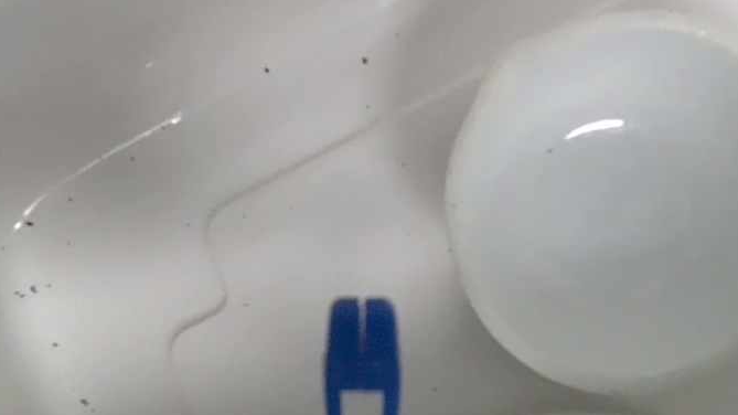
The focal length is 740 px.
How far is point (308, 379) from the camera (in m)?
0.169
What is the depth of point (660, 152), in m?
0.150
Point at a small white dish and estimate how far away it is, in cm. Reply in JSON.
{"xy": [633, 173], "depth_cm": 15.1}
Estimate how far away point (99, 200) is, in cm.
17.0
